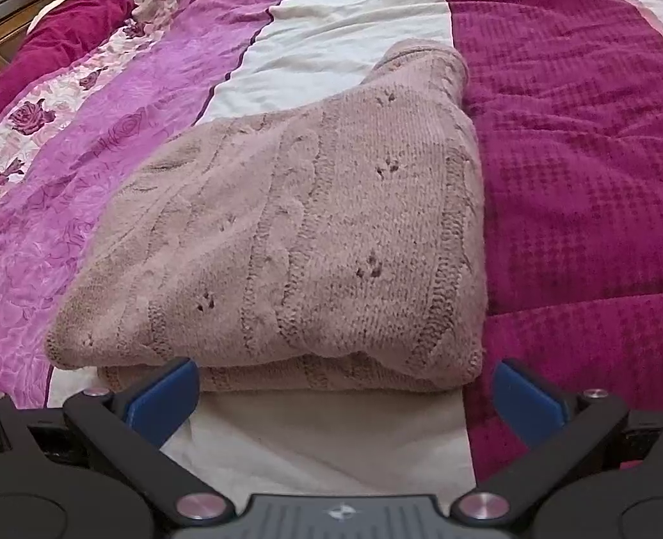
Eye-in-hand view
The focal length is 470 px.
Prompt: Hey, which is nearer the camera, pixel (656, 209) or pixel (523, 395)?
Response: pixel (523, 395)

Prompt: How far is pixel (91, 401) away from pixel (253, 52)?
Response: roughly 0.620 m

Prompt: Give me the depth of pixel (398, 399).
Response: roughly 0.197 m

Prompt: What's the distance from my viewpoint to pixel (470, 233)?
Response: roughly 0.178 m

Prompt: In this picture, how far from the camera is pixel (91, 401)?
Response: roughly 0.084 m

